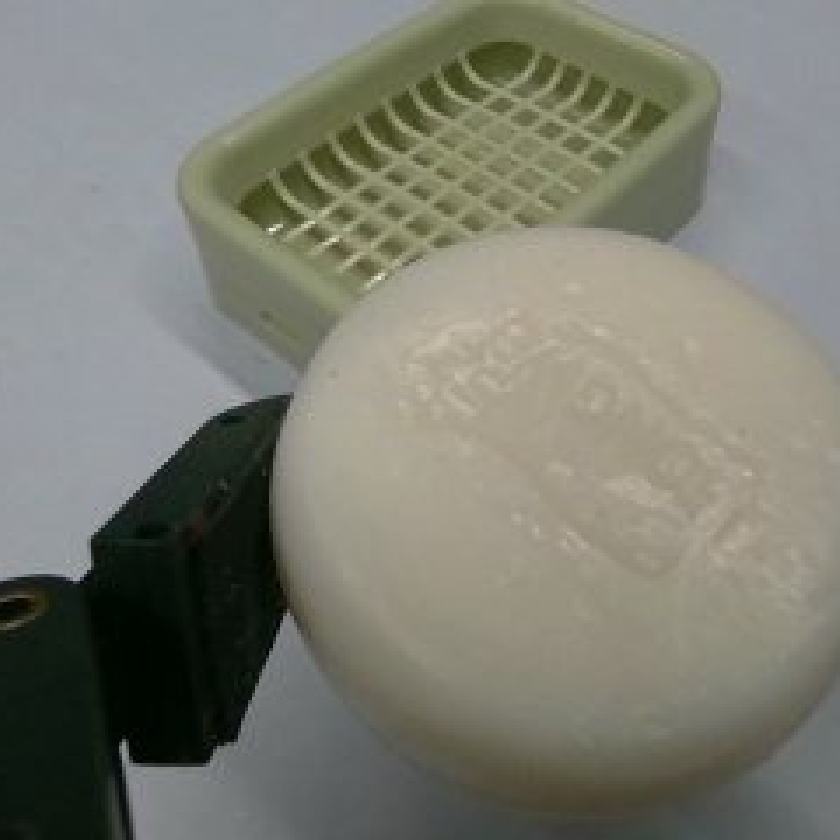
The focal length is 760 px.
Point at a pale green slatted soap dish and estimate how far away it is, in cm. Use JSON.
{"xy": [516, 113], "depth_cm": 20.7}
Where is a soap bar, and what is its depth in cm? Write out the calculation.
Position in the image: (575, 491)
Edges: (314, 364), (833, 676)
Size in pixels = √((833 − 314)² + (676 − 364)²) = 606 px
Actual size ≈ 5.8 cm
Distance from the camera = focal length × actual size ÷ size in pixels = 760 × 5.8 ÷ 606 = 7.3 cm
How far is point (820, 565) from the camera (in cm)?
6.8
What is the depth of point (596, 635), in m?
0.065
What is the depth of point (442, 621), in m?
0.066
